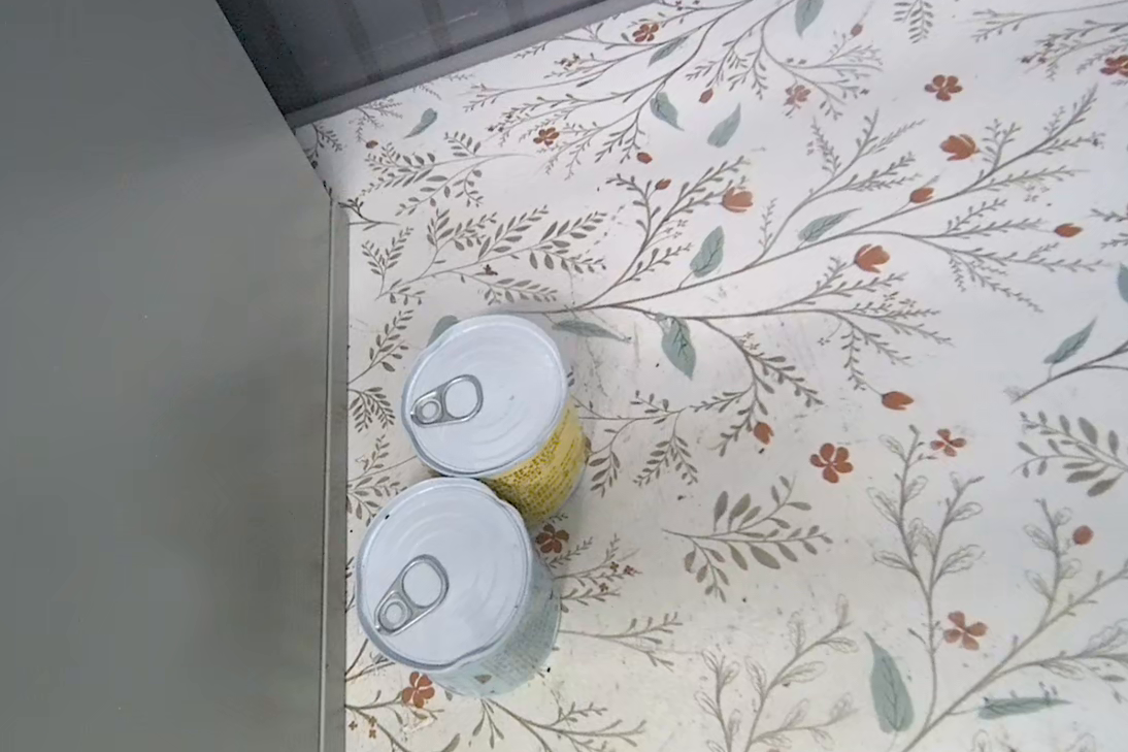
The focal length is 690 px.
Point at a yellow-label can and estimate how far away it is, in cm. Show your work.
Position in the image: (487, 399)
Edges: (417, 360), (587, 454)
Apparent size = sqrt((587 - 417)^2 + (454 - 360)^2) = 194 px
Physical size: about 8.8 cm
Depth = focal length * physical size / apparent size = 690 * 8.8 / 194 = 31.3 cm
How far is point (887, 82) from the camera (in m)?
0.38
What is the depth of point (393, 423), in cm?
38.5
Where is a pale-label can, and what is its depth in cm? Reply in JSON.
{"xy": [448, 573], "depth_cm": 27.5}
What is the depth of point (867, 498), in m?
0.30
